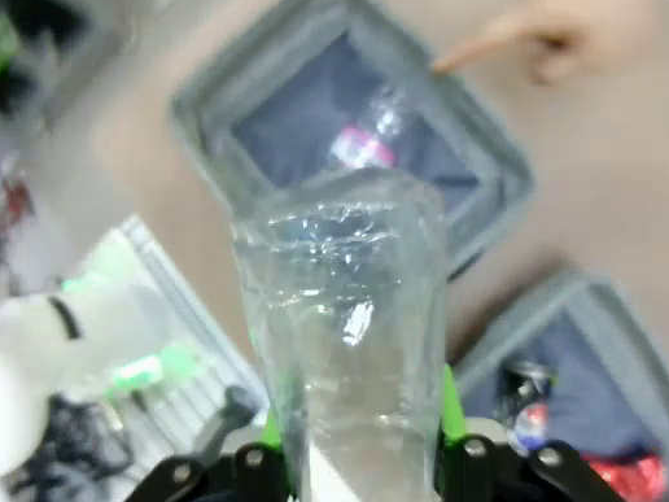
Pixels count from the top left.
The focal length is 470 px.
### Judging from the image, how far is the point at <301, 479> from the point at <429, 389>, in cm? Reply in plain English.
The actual distance between the point at <301, 479> and the point at <429, 389> is close to 4.1 centimeters.

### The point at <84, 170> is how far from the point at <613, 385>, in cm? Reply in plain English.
Straight-line distance, the point at <613, 385> to the point at <84, 170>: 168.0 centimeters.

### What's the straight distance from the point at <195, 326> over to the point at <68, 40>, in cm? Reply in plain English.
The distance from the point at <195, 326> to the point at <68, 40> is 134.9 centimeters.

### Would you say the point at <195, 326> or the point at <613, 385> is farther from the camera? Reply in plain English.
In this photo, of the point at <195, 326> and the point at <613, 385>, the more distant one is the point at <195, 326>.

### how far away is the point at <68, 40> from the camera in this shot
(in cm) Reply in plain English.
Seen from the camera, the point at <68, 40> lies at a depth of 137.3 centimeters.

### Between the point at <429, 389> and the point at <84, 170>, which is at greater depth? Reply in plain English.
When the point at <429, 389> and the point at <84, 170> are compared by camera distance, the farther is the point at <84, 170>.

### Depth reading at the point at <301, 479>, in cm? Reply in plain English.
The distance between the camera and the point at <301, 479> comes out to 11.3 centimeters.

